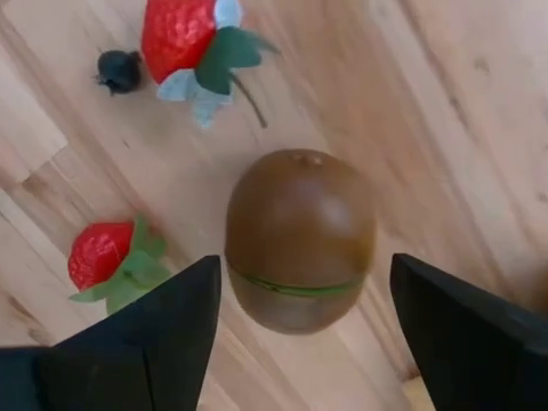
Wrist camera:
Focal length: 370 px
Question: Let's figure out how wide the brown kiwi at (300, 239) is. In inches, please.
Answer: Best guess: 1.9 inches.

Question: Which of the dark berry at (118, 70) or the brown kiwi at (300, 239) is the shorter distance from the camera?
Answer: The brown kiwi is in front.

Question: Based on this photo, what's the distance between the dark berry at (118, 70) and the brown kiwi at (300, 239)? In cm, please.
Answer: Roughly 8.7 centimetres in a straight line.

